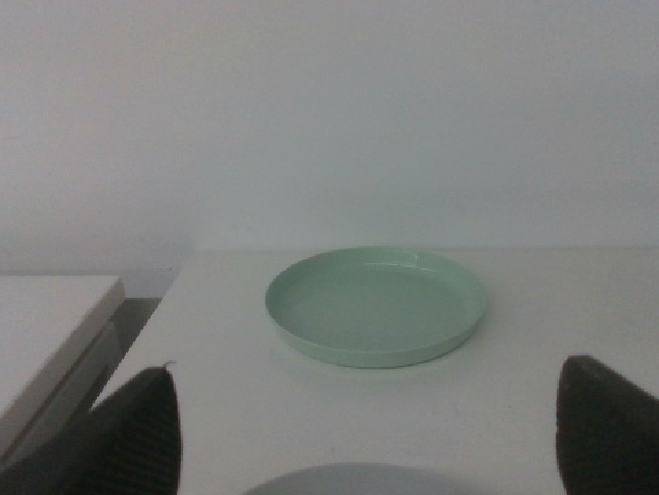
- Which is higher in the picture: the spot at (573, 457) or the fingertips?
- The fingertips
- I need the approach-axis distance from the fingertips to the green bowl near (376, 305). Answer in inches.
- Around 15.0in
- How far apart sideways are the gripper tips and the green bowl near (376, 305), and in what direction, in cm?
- 2.1cm right
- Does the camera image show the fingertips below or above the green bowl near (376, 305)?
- Below
